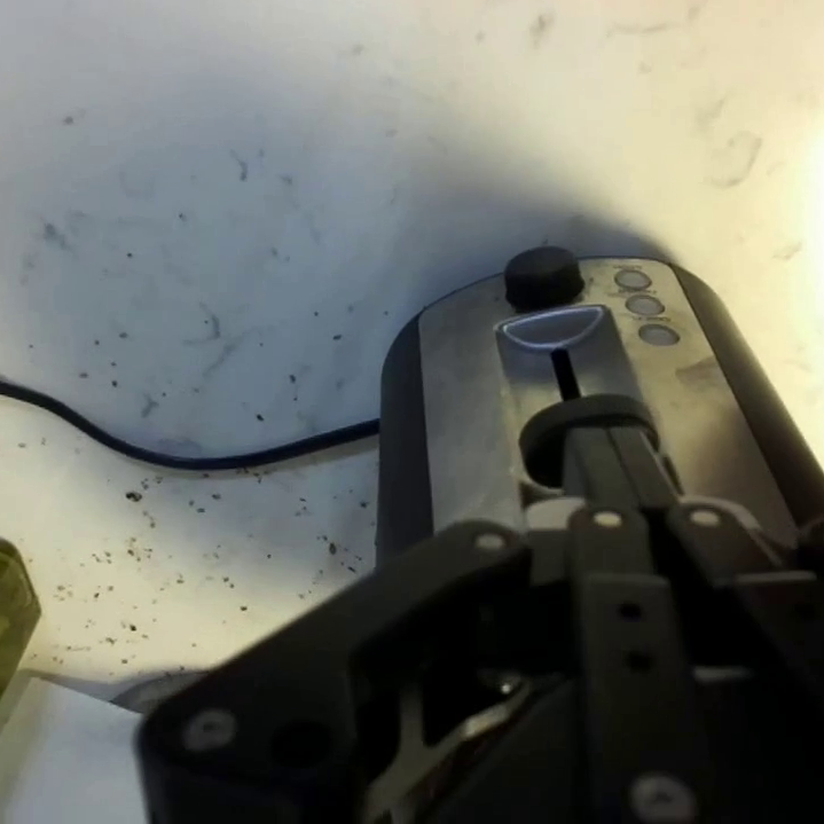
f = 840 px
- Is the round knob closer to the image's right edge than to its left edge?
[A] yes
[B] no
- A
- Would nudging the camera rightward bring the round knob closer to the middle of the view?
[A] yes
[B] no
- A
